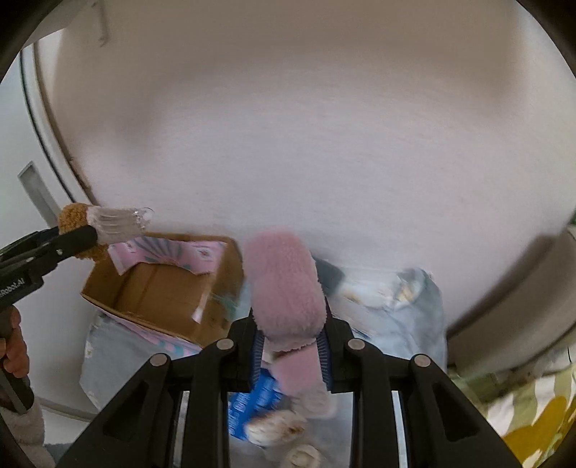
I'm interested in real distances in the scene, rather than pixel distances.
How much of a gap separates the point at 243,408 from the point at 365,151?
0.321 meters

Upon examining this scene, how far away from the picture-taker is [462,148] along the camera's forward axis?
155 millimetres

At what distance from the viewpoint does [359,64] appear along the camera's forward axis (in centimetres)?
13.6

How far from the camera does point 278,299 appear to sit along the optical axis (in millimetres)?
86

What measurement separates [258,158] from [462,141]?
0.221 meters

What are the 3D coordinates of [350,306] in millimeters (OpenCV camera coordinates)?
(83, 83, 268)

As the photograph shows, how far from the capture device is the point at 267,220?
297 mm

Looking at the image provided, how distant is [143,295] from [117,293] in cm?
9.2

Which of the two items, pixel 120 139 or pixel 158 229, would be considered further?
pixel 158 229

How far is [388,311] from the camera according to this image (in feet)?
0.997

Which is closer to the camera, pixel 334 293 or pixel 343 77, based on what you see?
pixel 343 77

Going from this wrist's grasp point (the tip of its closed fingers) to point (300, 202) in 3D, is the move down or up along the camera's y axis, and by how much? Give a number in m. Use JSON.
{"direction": "up", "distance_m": 0.085}

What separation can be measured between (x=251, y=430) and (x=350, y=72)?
1.180ft

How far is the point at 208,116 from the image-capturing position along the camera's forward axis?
204 mm

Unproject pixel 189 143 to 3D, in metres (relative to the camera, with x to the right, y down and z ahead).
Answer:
(-0.118, -0.122, 0.233)

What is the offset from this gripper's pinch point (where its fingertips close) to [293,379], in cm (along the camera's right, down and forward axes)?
(0.8, 12.4, 9.5)

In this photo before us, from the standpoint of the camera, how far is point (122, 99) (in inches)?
7.86

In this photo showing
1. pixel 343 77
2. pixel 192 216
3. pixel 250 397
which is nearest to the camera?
pixel 343 77

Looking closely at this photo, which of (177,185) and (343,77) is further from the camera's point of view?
(177,185)

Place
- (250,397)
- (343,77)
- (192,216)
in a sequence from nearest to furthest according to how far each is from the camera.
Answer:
(343,77)
(250,397)
(192,216)

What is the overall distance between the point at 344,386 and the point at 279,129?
0.214 meters

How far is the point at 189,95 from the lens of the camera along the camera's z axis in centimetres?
18.8

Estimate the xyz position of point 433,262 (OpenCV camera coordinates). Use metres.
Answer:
(0.224, 0.031, 0.279)

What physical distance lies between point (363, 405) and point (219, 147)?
0.848ft

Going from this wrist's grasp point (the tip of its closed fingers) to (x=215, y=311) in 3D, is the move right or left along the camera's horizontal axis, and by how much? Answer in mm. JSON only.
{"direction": "left", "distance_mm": 95}

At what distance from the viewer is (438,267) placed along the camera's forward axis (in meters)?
0.283

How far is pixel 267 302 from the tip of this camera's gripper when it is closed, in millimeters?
47
